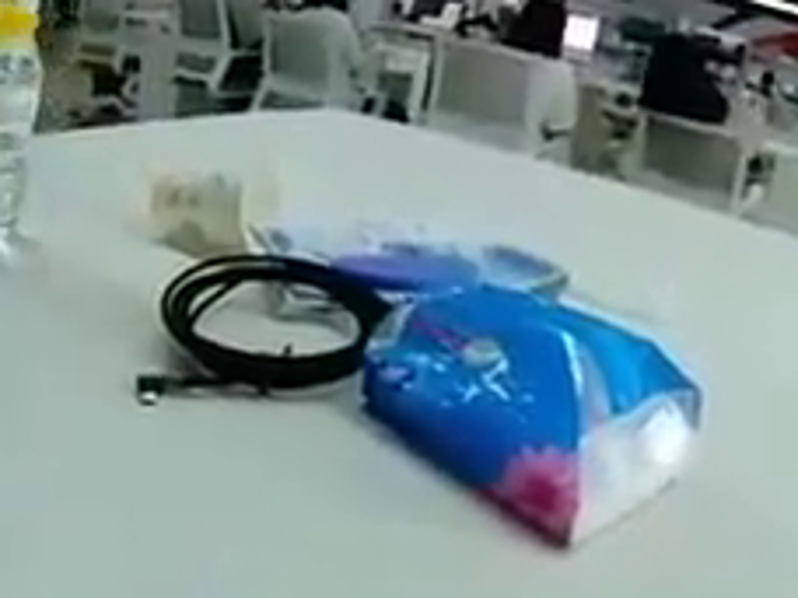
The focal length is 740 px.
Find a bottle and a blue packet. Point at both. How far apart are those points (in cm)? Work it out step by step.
Bottle: at (1, 92), depth: about 39.8 cm
Blue packet: at (537, 400), depth: about 31.6 cm
Offset in the image plane: about 39.4 cm
Depth offset = 39.8 - 31.6 = 8.2 cm
Distance = sqrt(offset in the image plane^2 + depth offset^2) = sqrt(39.4^2 + 8.2^2) = 40.2 cm
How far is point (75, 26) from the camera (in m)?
4.532
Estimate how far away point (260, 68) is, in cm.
363.9
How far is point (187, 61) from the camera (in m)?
3.793
